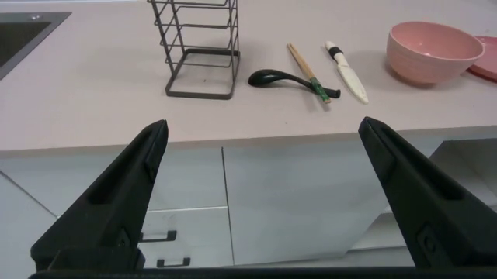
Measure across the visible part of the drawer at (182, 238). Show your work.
True span: about 21.9 cm
Opposite edges: (143, 241), (230, 236)
Span in pixels = sqrt((230 - 143)^2 + (241 - 236)^2) = 87 px
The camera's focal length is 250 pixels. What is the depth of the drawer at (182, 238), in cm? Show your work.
Distance = focal length * true span / span in pixels = 250 * 21.9 / 87 = 62.9 cm
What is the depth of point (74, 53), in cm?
55.1
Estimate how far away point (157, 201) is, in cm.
50.6
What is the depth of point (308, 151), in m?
0.416
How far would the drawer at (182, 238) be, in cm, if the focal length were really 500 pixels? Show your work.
Distance = focal length * true span / span in pixels = 500 * 21.9 / 87 = 125.9 cm
